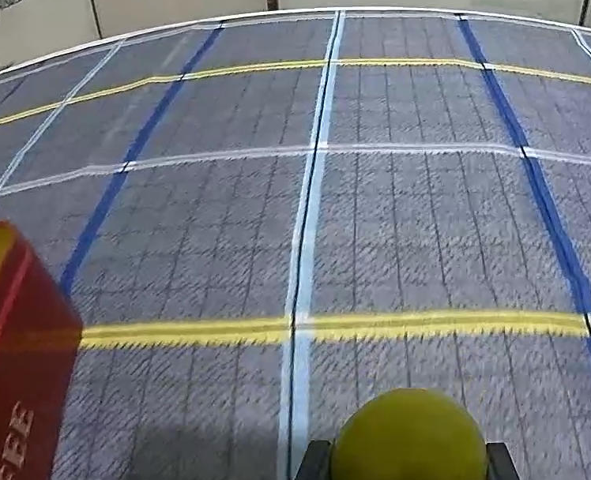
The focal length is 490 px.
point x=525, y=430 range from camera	5 in
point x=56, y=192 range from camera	10 in
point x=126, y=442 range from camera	5 in
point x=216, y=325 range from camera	7 in
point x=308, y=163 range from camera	9 in
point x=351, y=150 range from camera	9 in
